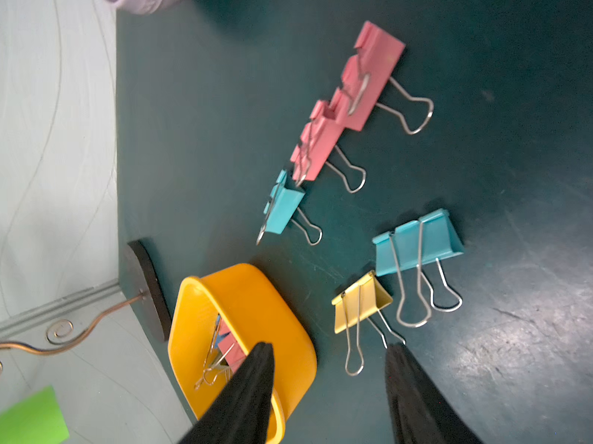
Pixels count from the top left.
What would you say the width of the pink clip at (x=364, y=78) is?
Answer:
2.7 cm
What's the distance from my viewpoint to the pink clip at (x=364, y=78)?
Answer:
14.7 cm
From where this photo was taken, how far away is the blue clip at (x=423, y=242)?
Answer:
15.0 cm
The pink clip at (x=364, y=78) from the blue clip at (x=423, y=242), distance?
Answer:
9.7 cm
